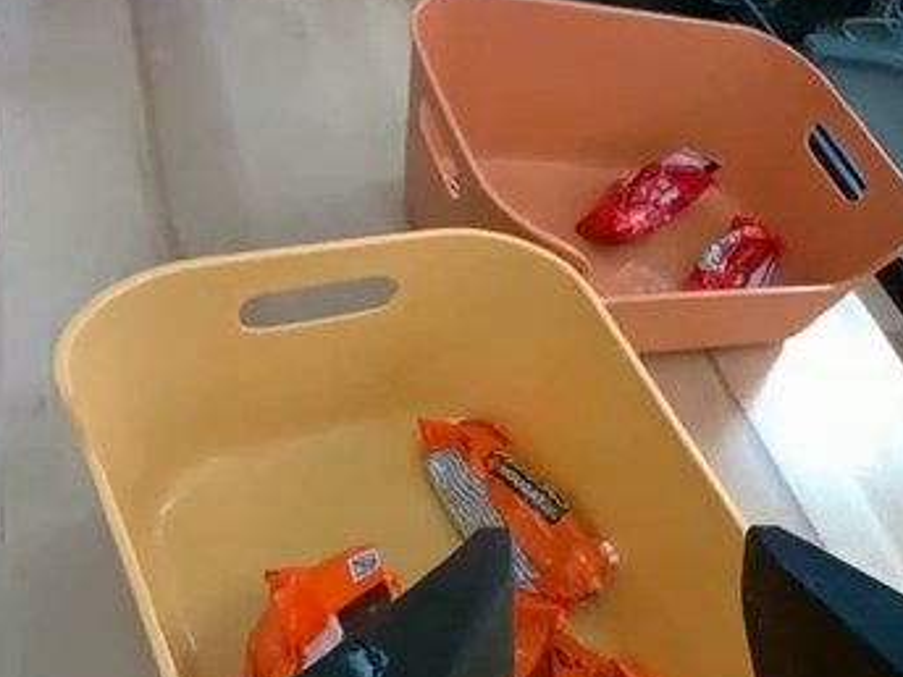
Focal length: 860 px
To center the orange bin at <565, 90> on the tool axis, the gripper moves 0.5 inches left and 2.5 inches up.
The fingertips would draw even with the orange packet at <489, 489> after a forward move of 6.1 inches.
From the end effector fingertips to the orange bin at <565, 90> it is 13.0 inches.
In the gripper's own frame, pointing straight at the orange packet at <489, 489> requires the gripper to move down.
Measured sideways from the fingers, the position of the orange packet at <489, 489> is 1.4 inches left.
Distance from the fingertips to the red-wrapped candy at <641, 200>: 12.2 inches.
